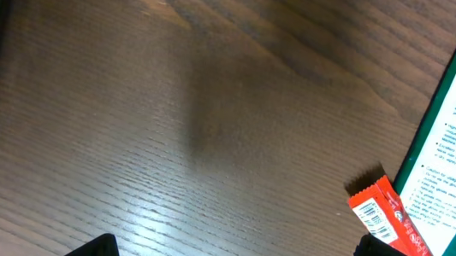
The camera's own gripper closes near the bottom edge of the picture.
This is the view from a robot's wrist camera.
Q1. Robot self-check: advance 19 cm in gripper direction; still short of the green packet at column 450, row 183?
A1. nope

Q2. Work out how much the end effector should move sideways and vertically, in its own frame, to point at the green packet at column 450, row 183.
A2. right 15.3 cm / down 3.3 cm

